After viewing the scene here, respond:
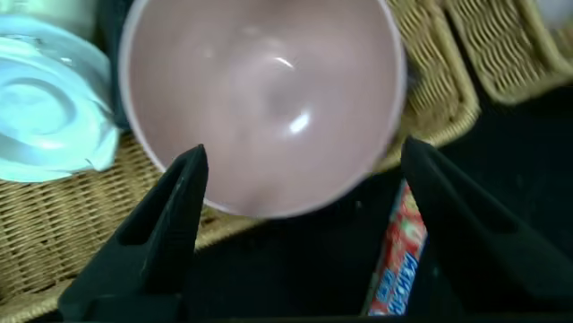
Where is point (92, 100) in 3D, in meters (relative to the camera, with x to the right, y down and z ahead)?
(-0.115, -0.036, 0.176)

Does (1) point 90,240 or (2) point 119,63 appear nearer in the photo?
(2) point 119,63

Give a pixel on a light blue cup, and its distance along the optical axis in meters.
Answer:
(45, 108), 0.183 meters

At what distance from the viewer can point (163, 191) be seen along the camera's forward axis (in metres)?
0.095

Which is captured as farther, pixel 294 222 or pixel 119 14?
pixel 294 222

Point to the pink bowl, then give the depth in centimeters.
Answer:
[260, 99], 22.6 centimeters

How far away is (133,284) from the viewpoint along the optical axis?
2.58 inches

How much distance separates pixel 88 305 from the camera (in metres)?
0.062

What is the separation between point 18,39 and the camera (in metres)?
0.159

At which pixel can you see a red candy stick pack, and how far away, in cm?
(400,252), 23.4 cm

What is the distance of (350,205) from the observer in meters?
0.255

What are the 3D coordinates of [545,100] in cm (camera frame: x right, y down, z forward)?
(26.0, -5.8, 28.2)

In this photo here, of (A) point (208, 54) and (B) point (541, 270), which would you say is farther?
(A) point (208, 54)

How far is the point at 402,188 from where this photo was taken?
0.833ft

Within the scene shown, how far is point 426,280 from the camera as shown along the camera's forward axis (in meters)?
0.252

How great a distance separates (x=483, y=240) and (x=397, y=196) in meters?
0.193

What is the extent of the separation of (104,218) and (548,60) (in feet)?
1.202

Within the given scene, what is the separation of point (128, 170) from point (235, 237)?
0.104 m

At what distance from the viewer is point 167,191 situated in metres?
0.096

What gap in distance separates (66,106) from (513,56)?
343 millimetres
